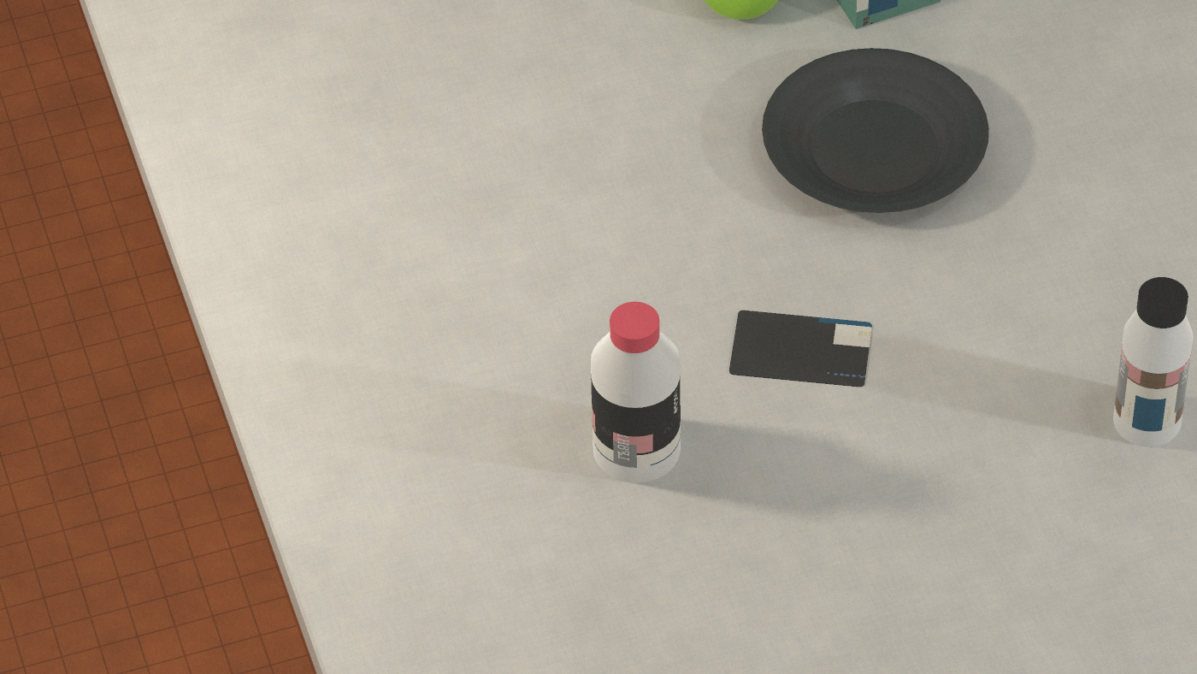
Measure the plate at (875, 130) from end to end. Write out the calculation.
Actual size ≈ 14.8 cm
Endpoints: (763, 123), (987, 137)
Size in pixels = √((987 - 763)² + (137 - 123)²) = 224 px
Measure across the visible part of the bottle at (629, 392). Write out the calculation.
Actual size ≈ 5.4 cm
Endpoints: (592, 392), (680, 392)
Size in pixels = 680 - 592 = 88 px
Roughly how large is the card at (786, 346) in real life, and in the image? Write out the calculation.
Actual size ≈ 8.6 cm
Endpoints: (733, 341), (868, 355)
Size in pixels = √((868 - 733)² + (355 - 341)²) = 136 px
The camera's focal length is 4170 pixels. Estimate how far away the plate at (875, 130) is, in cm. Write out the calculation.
Distance = focal length · actual size / size in pixels = 4170 · 14.8 / 224 = 275.5 cm
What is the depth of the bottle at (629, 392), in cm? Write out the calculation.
Distance = focal length · actual size / size in pixels = 4170 · 5.4 / 88 = 255.9 cm
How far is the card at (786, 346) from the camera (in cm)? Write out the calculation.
Distance = focal length · actual size / size in pixels = 4170 · 8.6 / 136 = 263.7 cm
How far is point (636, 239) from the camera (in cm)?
271.3
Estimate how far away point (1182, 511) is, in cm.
255.9
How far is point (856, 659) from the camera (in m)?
2.490
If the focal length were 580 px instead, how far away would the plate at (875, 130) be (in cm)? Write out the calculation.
Distance = focal length · actual size / size in pixels = 580 · 14.8 / 224 = 38.3 cm
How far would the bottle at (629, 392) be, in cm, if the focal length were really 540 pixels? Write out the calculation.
Distance = focal length · actual size / size in pixels = 540 · 5.4 / 88 = 33.1 cm
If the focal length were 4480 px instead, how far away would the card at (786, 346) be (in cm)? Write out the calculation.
Distance = focal length · actual size / size in pixels = 4480 · 8.6 / 136 = 283.3 cm
